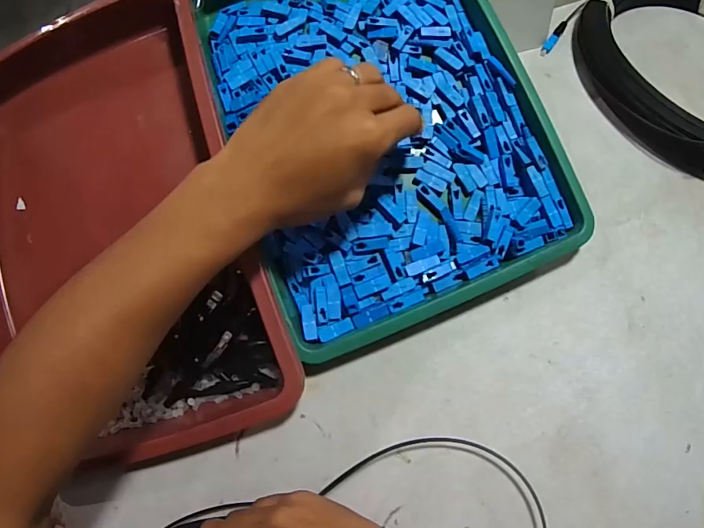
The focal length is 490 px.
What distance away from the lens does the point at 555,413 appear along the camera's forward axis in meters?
0.303

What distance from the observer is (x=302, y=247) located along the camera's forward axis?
13.40 inches

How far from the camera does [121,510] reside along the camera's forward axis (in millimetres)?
315

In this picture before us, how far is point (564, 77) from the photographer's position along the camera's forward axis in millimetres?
425

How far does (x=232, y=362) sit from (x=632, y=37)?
1.756 feet

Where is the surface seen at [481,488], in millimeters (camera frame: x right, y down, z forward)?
(80, 153, 291)

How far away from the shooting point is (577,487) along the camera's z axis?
277 millimetres

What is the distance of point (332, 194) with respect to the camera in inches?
10.51

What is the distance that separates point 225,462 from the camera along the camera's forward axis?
32.5cm

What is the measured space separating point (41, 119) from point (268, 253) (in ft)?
0.828

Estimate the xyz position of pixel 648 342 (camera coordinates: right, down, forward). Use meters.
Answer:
(0.218, 0.066, 0.310)

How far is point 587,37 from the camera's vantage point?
0.403 metres

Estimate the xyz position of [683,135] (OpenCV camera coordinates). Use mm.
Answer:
(282, -105, 333)

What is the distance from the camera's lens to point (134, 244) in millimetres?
226
